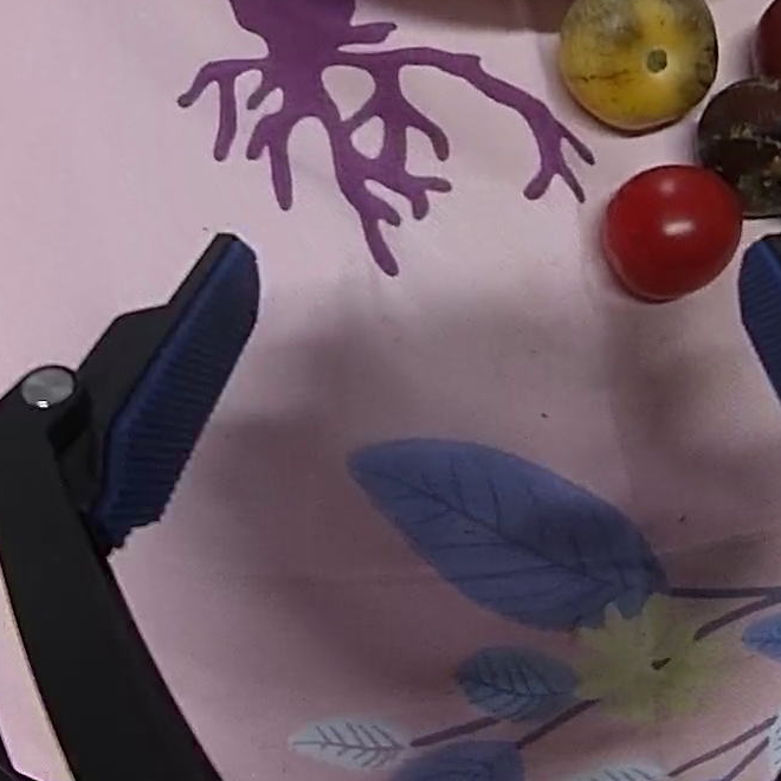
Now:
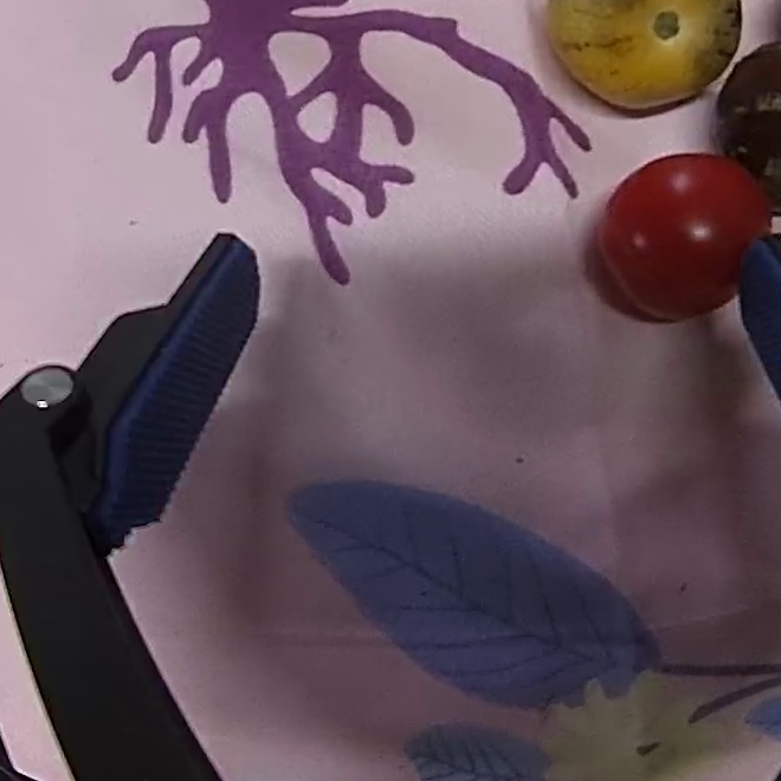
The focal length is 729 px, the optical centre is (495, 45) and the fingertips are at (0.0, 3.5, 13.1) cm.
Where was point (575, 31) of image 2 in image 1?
[583, 66]
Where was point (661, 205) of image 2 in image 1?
[652, 206]
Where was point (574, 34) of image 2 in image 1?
[582, 69]
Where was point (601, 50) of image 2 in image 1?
[604, 81]
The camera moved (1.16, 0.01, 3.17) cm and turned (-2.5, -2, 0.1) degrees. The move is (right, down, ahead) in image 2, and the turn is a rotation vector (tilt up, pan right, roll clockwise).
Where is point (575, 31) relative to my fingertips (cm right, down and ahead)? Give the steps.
Match in image 1: (583, 66)
Lens distortion: small
Corrected for the turn = (583, 66) rotated by (2.5, 2, -0.1) degrees = (609, 34)
Shift in x = 609 - 575 = 34 px
Pixels from centre = 609 - 495 = 114 px
Depth = (focal length * move right - pixels from centre * move ahead) / shift = (729 * 1.16 - 114 * 3.17) / 34 = (845.64 - 361.38) / 34 = 484.26 / 34 = 14.2 cm
Right of the camera = (x - centre x) * depth / focal length = (575 - 495) * 14.2 / 729 = 1.6 cm
Down from the camera = (y - centre y) * depth / focal length = (31 - 45) * 14.2 / 729 = -0.3 cm
From the fingertips = (right, down, depth) - fingertips = (1.6, -0.3, 14.2) - (0.0, 3.5, 13.1) = (1.6, -3.8, 1.1) cm
Would the fingertips close on that exact spot? no
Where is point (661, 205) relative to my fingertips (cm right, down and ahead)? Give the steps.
Match in image 1: (652, 206)
Lens distortion: small
Corrected for the turn = (652, 206) rotated by (2.5, 2, -0.1) degrees = (678, 174)
Shift in y = 174 - 205 = -31 px
Pixels from centre = 174 - 45 = 129 px
Depth = (focal length * move down - pixels from centre * move ahead) / shift = (729 * 0.01 - 129 * 3.17) / (-31) = (7.29 - 408.93) / (-31) = -401.64 / (-31) = 13.0 cm
Right of the camera = (x - centre x) * depth / focal length = (661 - 495) * 13.0 / 729 = 3.0 cm
Down from the camera = (y - centre y) * depth / focal length = (205 - 45) * 13.0 / 729 = 2.9 cm
From the fingertips = (right, down, depth) - fingertips = (3.0, 2.9, 13.0) - (0.0, 3.5, 13.1) = (3.0, -0.6, -0.1) cm
Would the fingertips close on that exact spot? maybe
